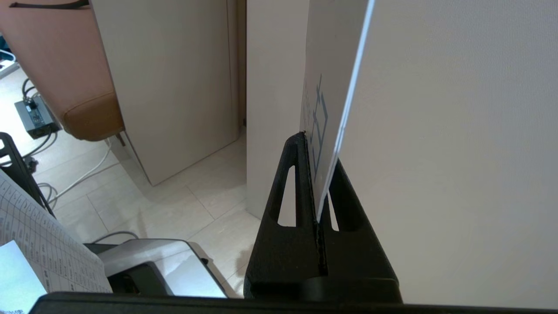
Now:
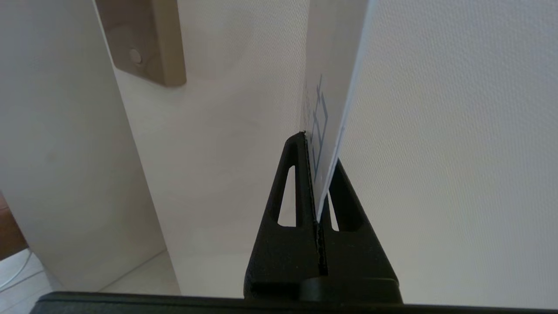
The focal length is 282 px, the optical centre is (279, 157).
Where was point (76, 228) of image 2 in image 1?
[153, 120]
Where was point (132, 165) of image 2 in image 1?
[194, 69]
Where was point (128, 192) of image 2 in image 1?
[190, 94]
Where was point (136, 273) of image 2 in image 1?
[193, 168]
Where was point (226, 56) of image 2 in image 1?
out of view
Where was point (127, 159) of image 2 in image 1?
[191, 62]
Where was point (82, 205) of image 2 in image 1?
[158, 100]
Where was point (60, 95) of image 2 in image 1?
out of view
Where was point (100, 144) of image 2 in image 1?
[172, 45]
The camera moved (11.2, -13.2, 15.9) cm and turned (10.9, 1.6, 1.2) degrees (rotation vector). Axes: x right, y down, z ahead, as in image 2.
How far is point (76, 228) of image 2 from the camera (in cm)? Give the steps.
Same point in image 1: (153, 120)
Lens distortion: small
With the camera's turn undone = (153, 120) rotated by (-10.9, -1.6, -1.2) degrees = (144, 176)
Parallax in x = 144 - 76 = 68 px
Pixels from centre = 144 - 279 = -135 px
Depth = (focal length * move right - pixels from centre * move ahead) / parallax = (282 * 11.2 - (-135) * 15.9) / 68 = (3158.4 - (-2146.5)) / 68 = 5304.9 / 68 = 78.0 cm
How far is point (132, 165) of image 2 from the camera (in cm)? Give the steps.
Same point in image 1: (194, 69)
Lens distortion: small
With the camera's turn undone = (194, 69) rotated by (-10.9, -1.6, -1.2) degrees = (188, 127)
Parallax in x = 188 - 132 = 56 px
Pixels from centre = 188 - 279 = -91 px
Depth = (focal length * move right - pixels from centre * move ahead) / parallax = (282 * 11.2 - (-91) * 15.9) / 56 = (3158.4 - (-1446.9)) / 56 = 4605.3 / 56 = 82.2 cm
